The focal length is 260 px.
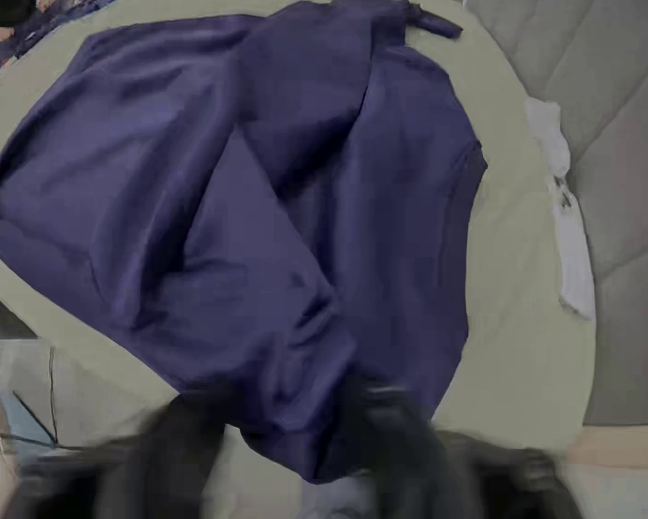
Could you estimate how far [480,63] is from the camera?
0.322 meters

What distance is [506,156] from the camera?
0.785ft

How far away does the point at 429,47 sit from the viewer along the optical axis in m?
0.302

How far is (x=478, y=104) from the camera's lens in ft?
0.862
